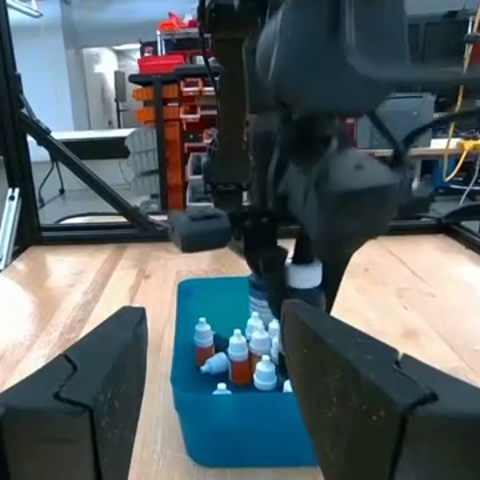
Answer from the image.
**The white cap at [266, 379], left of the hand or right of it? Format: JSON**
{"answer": "right"}

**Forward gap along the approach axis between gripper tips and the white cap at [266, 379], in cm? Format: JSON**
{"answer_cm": 19.4}

